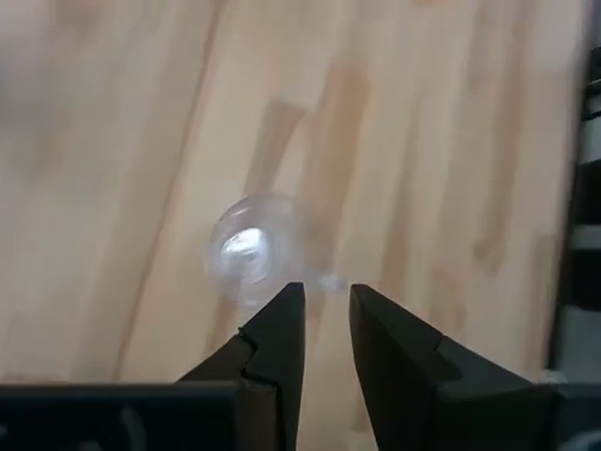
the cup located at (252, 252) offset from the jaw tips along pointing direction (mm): 197
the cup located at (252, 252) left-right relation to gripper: left
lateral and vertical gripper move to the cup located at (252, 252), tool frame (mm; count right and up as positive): [-42, -70]
